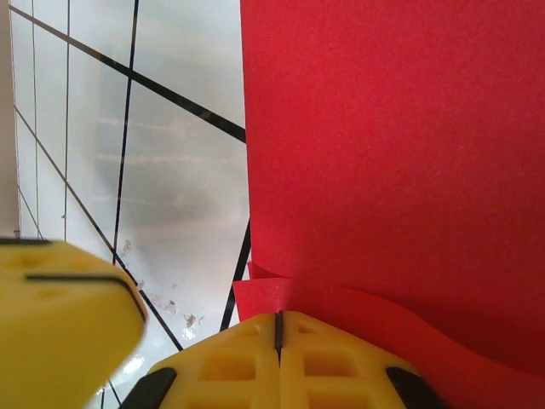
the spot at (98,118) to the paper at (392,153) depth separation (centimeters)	12
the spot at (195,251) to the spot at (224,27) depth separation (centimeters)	3
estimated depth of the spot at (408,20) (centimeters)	6
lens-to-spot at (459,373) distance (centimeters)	6
